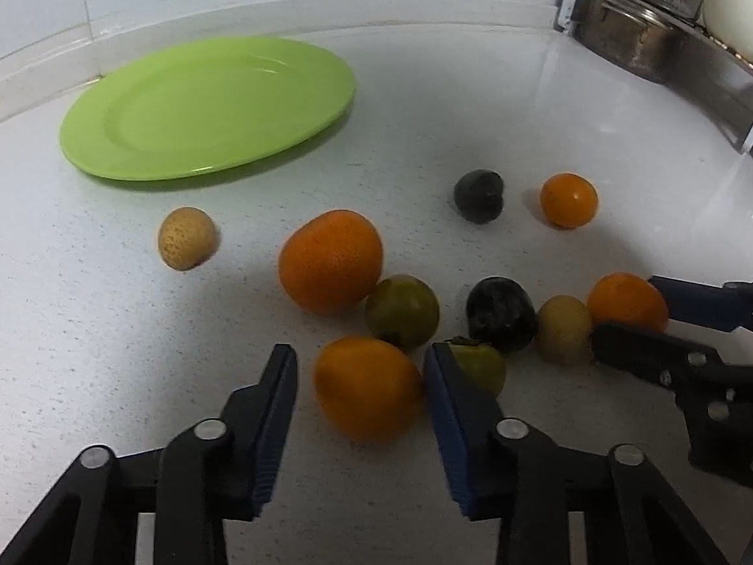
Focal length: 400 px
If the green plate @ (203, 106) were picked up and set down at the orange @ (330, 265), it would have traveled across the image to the right.
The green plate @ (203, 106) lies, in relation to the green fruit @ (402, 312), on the left side of it in the image.
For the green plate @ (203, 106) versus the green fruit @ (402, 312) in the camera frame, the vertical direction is up.
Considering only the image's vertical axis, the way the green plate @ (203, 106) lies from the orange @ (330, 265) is up.
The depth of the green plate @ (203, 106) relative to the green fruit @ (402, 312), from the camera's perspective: farther.
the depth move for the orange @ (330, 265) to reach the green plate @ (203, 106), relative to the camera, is farther
